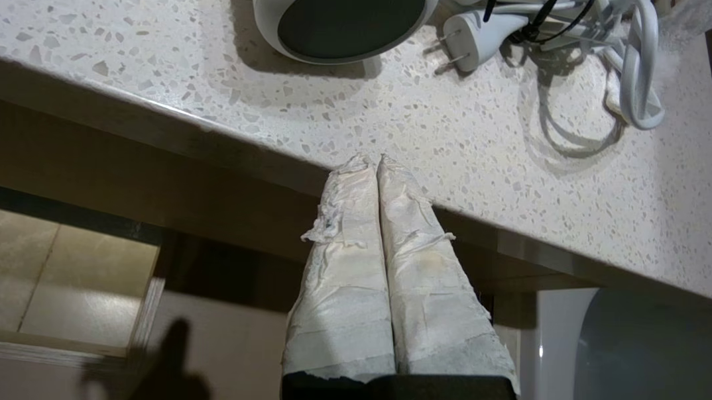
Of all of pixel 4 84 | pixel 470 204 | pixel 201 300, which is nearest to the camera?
pixel 4 84

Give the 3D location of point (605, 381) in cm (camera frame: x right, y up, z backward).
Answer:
(33.8, -24.7, -59.4)

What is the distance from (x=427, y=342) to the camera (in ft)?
0.25

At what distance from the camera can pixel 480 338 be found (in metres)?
0.08

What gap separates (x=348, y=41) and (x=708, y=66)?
38.4 cm

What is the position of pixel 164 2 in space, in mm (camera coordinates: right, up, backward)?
(-74, 77, -161)

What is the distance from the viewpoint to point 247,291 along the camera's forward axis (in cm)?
74.3

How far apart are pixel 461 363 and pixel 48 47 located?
15.9 centimetres

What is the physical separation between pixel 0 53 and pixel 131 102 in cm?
4.0

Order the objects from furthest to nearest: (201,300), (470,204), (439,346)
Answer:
(201,300)
(470,204)
(439,346)

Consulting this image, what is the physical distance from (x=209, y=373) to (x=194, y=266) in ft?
0.57

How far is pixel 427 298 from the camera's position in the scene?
8.5cm

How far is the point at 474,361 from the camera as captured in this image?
0.08m

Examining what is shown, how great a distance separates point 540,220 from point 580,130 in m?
0.08

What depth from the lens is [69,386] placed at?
1.922 ft

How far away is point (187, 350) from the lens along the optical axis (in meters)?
0.67

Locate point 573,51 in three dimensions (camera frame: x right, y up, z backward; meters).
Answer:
(0.144, 0.098, -0.289)

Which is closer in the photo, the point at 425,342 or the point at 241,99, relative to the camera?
the point at 425,342

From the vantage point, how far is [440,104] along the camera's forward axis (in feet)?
0.72

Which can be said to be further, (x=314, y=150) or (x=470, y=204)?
(x=470, y=204)

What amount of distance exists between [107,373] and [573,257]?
64.5cm

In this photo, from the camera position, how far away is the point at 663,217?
29.4 cm
